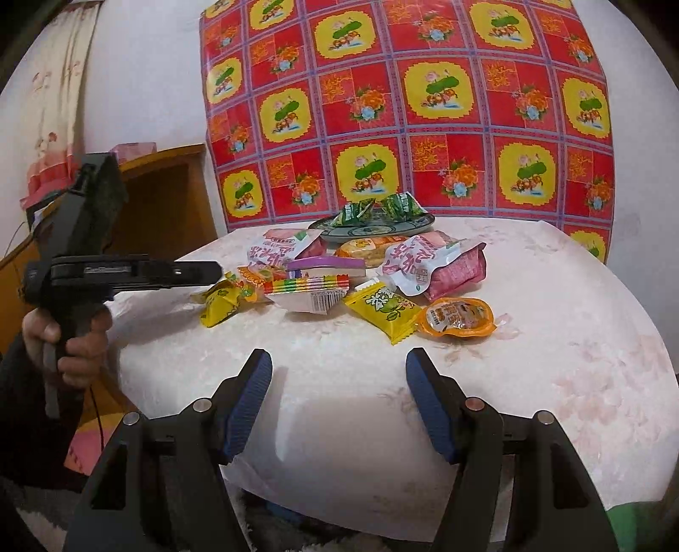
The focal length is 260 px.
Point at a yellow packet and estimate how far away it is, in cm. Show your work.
Position in the image: (382, 307)
Endpoints: (372, 323), (397, 294)
Span in pixels = √((397 − 372)² + (323 − 294)²) = 38 px
Physical span ≈ 2.3 cm
Depth = focal length × physical span ÷ span in pixels = 260 × 2.3 ÷ 38 = 15.7 cm
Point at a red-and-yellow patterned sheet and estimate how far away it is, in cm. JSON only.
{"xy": [477, 108], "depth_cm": 31.1}
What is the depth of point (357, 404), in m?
0.109
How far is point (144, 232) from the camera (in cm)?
62.9
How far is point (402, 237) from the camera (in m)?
0.251
